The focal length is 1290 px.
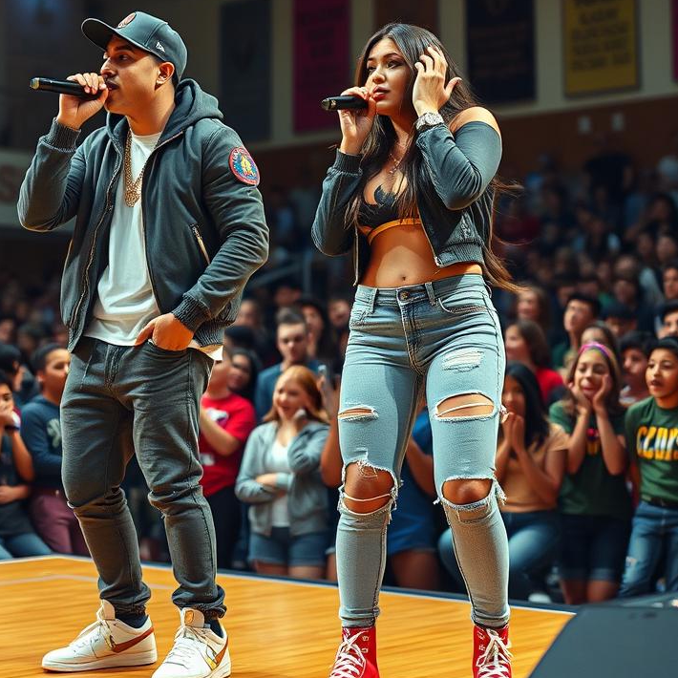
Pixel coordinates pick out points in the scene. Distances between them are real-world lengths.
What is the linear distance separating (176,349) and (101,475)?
378 millimetres

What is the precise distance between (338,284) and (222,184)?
28.4 feet

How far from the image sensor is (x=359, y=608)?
2.78 m

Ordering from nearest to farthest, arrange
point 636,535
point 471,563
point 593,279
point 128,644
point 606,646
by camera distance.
1. point 606,646
2. point 471,563
3. point 128,644
4. point 636,535
5. point 593,279

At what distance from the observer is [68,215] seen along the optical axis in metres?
3.17

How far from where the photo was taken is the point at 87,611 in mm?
4090

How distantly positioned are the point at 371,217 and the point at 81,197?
0.80m

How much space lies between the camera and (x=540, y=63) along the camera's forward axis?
12555mm

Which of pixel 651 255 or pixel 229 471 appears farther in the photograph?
pixel 651 255

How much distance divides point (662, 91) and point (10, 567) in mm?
8669

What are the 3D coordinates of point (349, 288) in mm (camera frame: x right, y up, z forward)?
(98, 451, 11630)

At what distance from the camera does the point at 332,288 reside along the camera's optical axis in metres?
11.6

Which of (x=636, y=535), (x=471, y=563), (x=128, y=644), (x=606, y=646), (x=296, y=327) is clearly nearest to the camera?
(x=606, y=646)

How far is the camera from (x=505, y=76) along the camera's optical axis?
12742 mm

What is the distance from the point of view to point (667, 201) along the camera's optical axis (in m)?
9.90

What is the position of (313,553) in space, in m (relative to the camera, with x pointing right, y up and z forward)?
(-0.10, -0.87, 5.28)

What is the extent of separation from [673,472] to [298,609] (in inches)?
62.6

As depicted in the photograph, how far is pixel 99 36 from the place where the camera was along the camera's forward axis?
9.95 feet

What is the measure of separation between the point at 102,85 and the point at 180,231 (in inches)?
15.1

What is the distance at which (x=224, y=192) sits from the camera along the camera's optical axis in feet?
9.92

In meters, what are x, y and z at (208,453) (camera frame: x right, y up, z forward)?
(-0.58, -0.50, 5.73)

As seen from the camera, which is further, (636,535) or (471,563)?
(636,535)

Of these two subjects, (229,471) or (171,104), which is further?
(229,471)
